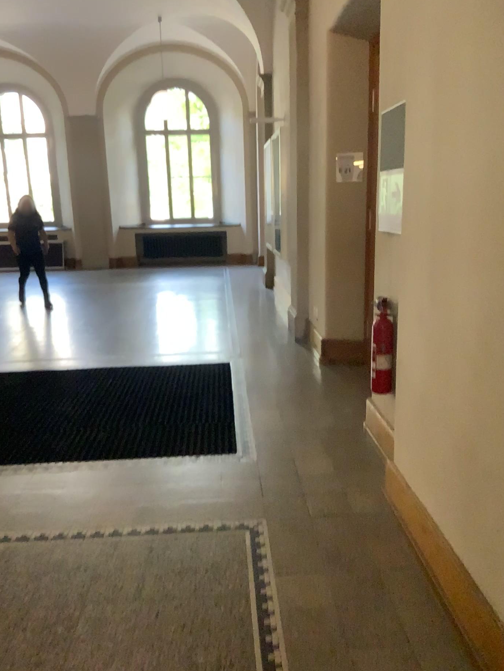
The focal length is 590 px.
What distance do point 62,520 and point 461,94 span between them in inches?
91.5

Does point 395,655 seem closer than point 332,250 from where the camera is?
Yes

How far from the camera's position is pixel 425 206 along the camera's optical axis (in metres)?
2.21

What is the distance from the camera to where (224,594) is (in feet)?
7.02

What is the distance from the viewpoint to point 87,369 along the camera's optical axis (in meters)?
4.87

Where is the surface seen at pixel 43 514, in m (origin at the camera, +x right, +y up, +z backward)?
(-0.96, -0.82, -2.69)

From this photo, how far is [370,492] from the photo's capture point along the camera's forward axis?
2.85m

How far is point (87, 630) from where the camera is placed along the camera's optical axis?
196cm

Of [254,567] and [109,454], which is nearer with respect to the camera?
[254,567]

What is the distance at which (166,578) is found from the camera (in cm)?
224

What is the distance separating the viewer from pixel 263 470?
10.1ft

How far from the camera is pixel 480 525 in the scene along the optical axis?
180cm

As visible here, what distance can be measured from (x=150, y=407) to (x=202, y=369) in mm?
850

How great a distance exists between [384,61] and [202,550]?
262 cm

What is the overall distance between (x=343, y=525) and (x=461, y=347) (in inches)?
42.1

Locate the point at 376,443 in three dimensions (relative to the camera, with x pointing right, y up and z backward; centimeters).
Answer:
(70, -61, -332)

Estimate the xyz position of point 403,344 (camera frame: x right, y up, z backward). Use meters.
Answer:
(0.68, -0.04, -2.65)

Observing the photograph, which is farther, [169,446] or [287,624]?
[169,446]

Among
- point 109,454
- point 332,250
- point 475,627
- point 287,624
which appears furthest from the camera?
point 332,250

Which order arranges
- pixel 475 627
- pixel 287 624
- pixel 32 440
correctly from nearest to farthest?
pixel 475 627
pixel 287 624
pixel 32 440

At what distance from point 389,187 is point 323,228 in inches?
72.1

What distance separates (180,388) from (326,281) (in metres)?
1.50

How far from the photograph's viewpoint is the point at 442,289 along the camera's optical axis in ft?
6.72
